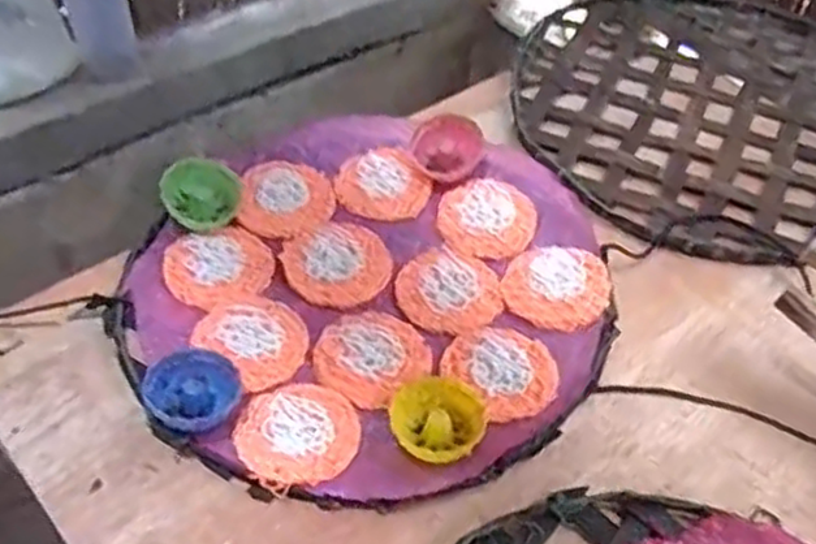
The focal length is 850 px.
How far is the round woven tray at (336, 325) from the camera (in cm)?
64.3
